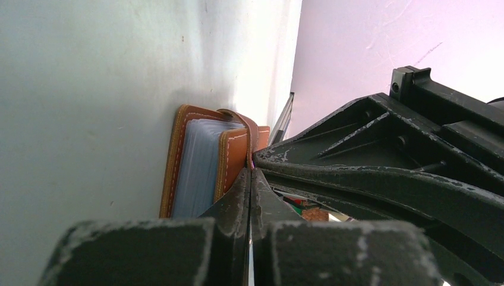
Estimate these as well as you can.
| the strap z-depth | 15 centimeters |
